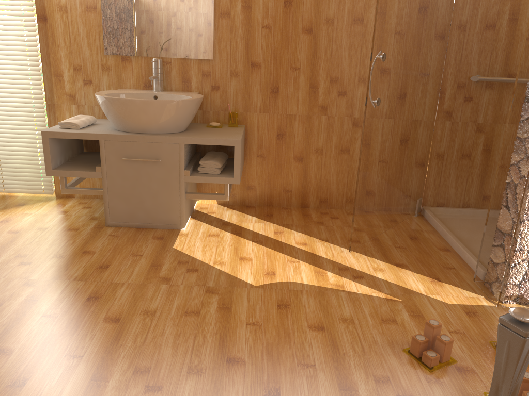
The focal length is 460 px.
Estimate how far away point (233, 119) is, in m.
2.969
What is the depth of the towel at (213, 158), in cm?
282.9
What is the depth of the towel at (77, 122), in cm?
278.7
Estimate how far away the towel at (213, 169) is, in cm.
283.3
